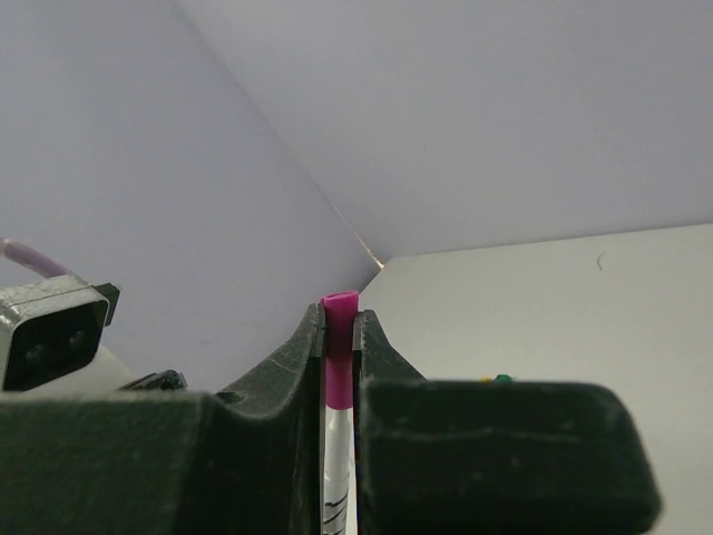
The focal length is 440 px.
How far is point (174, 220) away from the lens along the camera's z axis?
30.57 inches

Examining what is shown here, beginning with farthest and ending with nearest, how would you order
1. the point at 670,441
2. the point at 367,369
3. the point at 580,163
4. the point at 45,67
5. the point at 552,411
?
the point at 45,67 → the point at 580,163 → the point at 670,441 → the point at 367,369 → the point at 552,411

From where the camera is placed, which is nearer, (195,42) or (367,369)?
(367,369)

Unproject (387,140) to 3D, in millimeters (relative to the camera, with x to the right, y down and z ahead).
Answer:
(37, -204, 726)

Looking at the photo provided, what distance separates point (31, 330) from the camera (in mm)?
175

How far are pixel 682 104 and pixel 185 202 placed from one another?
0.74 metres

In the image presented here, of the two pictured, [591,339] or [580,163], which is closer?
[591,339]

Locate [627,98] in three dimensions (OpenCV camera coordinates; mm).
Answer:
(280, -176, 461)

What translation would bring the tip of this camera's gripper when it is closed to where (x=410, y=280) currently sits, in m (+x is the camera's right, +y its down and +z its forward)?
(0.089, 0.013, 0.682)

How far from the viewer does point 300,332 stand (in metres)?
0.12

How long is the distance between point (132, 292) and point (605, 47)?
0.75 metres

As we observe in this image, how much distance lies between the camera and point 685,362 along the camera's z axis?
1.259ft

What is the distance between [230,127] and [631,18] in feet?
2.20

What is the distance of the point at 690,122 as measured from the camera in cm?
44.1

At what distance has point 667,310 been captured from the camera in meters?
0.44

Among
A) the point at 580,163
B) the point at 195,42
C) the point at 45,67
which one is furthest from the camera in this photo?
the point at 195,42

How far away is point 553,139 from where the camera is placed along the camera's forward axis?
54.7 centimetres

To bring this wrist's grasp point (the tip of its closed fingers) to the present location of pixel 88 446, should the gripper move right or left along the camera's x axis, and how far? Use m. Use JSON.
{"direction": "left", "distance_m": 0.017}

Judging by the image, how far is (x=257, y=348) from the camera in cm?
85.2

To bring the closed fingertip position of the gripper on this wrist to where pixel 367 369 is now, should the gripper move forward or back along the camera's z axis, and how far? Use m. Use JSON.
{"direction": "back", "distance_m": 0.059}

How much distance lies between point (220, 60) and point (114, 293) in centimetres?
76.6

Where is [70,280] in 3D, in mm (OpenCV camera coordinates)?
(-135, 7, 199)

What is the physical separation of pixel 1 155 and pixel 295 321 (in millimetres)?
549

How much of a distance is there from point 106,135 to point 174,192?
13.6cm

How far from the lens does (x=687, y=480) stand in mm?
312

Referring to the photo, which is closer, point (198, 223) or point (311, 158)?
point (198, 223)

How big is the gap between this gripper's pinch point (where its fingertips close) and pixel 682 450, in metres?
0.33
